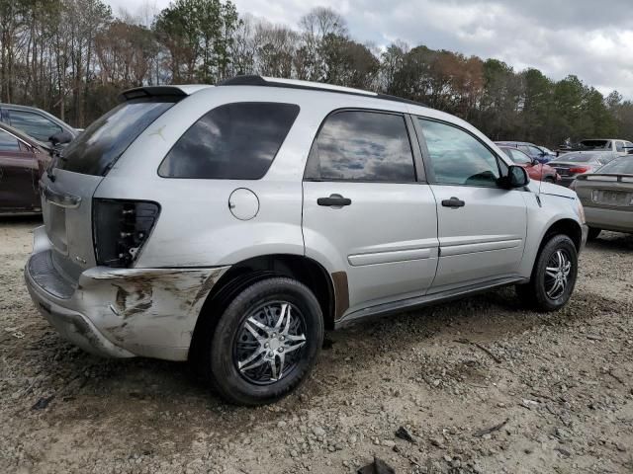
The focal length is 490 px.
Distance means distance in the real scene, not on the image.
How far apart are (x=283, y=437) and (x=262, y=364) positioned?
0.38m

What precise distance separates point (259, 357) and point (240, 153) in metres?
1.09

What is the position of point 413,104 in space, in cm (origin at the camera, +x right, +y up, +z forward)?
(70, 96, 355)

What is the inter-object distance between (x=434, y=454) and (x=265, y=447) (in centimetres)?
83

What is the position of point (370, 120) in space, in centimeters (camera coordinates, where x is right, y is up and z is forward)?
(35, 75, 319)

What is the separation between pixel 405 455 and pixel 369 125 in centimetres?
195

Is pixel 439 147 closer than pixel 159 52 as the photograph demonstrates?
Yes

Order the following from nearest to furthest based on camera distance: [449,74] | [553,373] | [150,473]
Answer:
1. [150,473]
2. [553,373]
3. [449,74]

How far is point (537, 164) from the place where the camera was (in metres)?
13.0

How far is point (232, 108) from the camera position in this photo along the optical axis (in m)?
2.62

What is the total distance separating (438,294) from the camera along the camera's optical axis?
11.8ft

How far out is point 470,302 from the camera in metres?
4.71

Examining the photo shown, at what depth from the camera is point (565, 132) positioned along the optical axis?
63.5 metres

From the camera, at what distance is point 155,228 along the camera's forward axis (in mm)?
2266

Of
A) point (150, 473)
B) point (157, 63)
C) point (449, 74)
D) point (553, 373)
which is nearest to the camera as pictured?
point (150, 473)

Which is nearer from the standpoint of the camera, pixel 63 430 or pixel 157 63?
pixel 63 430

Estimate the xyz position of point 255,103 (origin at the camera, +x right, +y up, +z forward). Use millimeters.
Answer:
(-334, 736, 2701)

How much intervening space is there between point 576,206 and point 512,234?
1129mm

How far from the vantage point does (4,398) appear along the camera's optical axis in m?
2.68

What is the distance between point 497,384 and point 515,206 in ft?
5.03

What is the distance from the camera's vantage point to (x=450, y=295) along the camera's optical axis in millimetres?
3646

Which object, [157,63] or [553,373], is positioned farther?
[157,63]

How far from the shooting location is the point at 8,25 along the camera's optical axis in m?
31.2
